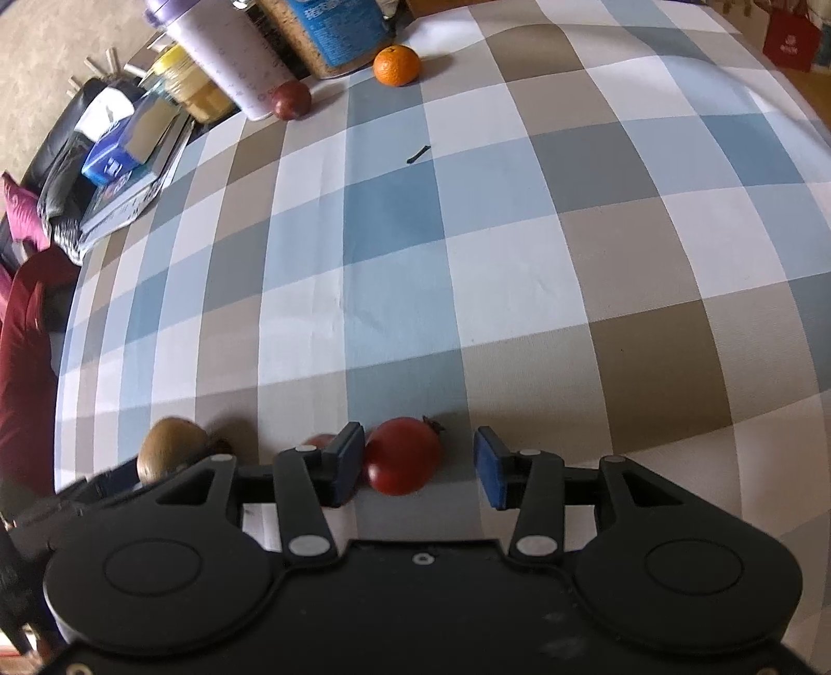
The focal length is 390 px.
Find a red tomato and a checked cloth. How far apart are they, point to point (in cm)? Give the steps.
Red tomato: pixel (402, 455), depth ~ 14.3 cm
Checked cloth: pixel (598, 268), depth ~ 18.2 cm
Gap across the image ~ 12.7 cm
Depth gap = 18.2 - 14.3 = 3.9 cm
Total distance = sqrt(gap across the image**2 + depth gap**2) = sqrt(12.7**2 + 3.9**2) = 13.3 cm
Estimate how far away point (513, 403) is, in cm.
17.8
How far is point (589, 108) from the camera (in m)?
0.211
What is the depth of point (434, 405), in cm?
19.0
